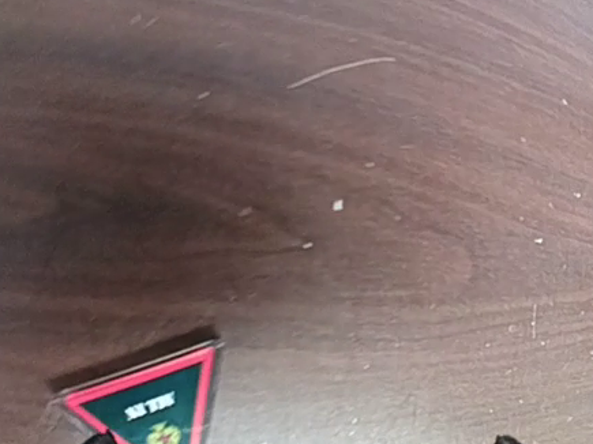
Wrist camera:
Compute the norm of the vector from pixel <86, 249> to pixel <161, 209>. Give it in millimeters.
33 millimeters or so.
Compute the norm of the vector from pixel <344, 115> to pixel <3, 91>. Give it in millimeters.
144 millimeters or so.
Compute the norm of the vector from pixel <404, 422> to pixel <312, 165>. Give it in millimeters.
123 millimeters or so.
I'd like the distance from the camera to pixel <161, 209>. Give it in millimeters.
Its depth is about 169 millimeters.
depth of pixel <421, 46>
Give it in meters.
Its depth is about 0.213 meters.
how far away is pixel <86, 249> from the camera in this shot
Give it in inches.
About 6.3 inches from the camera.
